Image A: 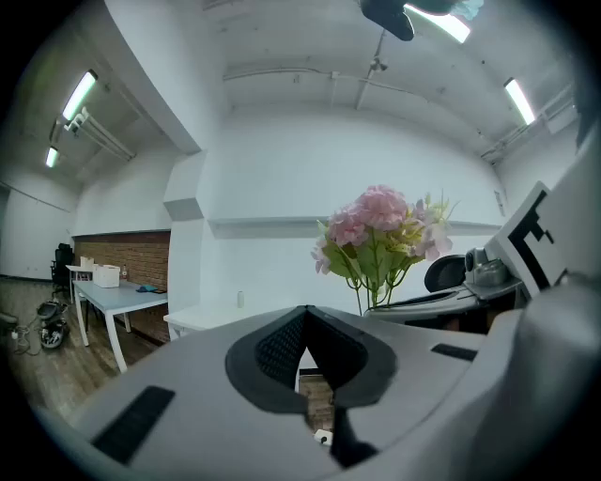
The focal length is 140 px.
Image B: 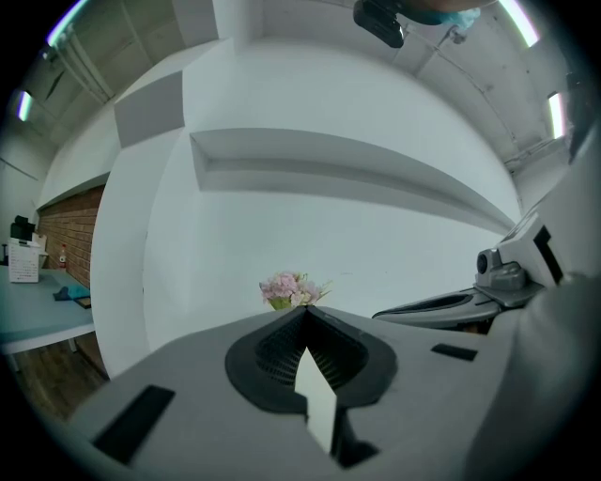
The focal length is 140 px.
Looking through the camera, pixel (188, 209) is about 41.7 cm away.
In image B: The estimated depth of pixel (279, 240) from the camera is 47.4 cm.
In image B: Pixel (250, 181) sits 49.7 cm from the camera.
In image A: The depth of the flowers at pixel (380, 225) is 10.3 cm.
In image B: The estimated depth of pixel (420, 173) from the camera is 48.4 cm.
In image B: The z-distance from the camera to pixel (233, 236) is 46.0 cm.
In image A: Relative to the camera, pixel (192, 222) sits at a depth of 106.9 cm.
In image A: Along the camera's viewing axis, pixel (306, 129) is 126.6 cm out.
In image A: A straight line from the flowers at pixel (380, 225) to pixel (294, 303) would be 117.5 cm long.
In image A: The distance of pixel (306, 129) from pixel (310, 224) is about 103.3 cm.
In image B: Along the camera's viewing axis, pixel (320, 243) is 48.6 cm out.
